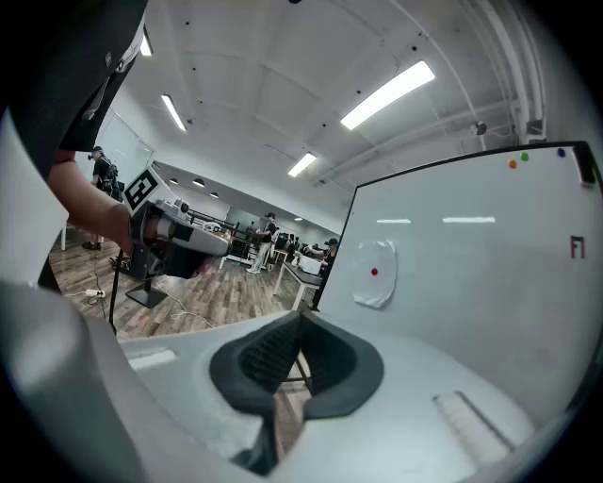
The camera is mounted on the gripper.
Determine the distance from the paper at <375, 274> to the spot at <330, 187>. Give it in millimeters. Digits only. 4635
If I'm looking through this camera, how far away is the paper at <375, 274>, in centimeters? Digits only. 59.4
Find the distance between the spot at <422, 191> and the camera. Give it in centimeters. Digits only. 48.6
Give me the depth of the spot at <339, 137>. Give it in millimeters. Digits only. 2677
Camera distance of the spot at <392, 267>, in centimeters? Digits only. 52.6
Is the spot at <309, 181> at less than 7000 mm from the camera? Yes.
